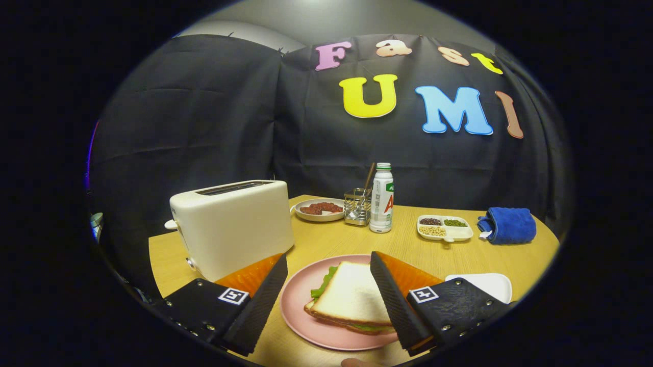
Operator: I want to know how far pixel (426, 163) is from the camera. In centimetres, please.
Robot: 60.9 cm
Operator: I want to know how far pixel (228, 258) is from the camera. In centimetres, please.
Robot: 19.4 cm
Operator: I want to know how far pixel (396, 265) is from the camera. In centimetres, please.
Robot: 11.1 cm
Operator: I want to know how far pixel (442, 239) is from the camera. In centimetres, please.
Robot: 32.9 cm
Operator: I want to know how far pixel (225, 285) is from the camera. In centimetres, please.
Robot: 7.3 cm
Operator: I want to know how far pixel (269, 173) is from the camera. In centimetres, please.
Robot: 96.3 cm
